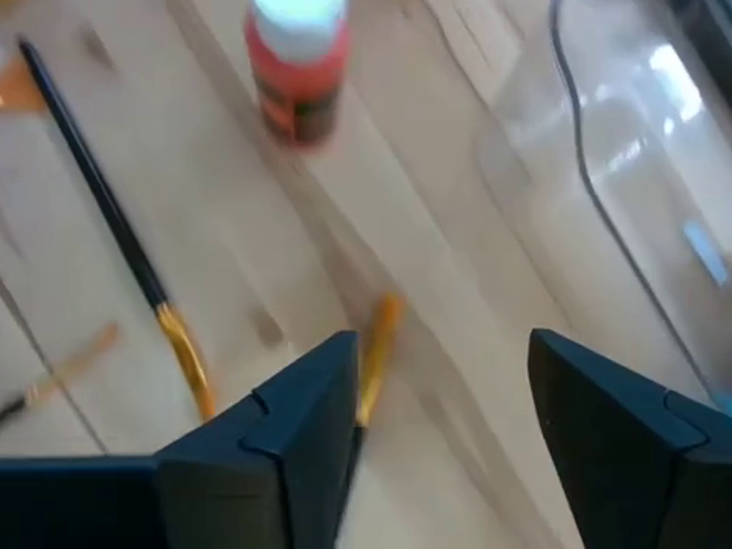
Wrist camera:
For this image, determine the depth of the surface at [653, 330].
Approx. 9.6 inches
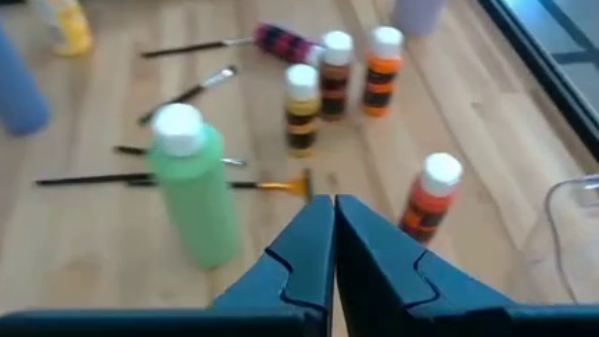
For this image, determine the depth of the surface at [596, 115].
Approx. 19.2 inches
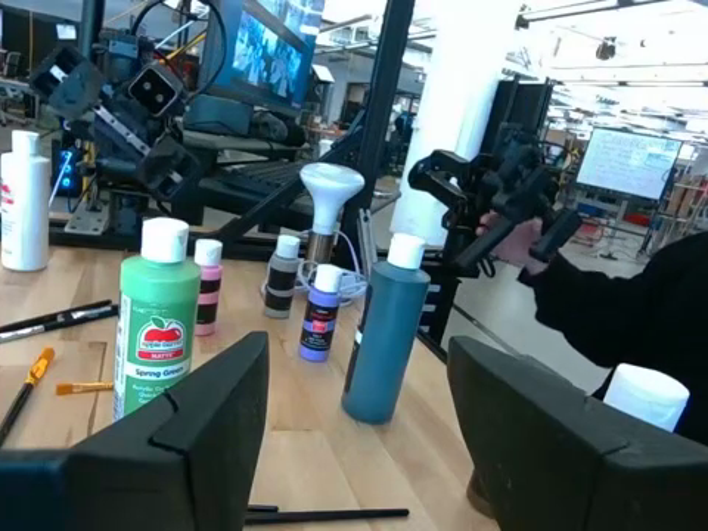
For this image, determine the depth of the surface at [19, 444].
Approx. 11.9 inches
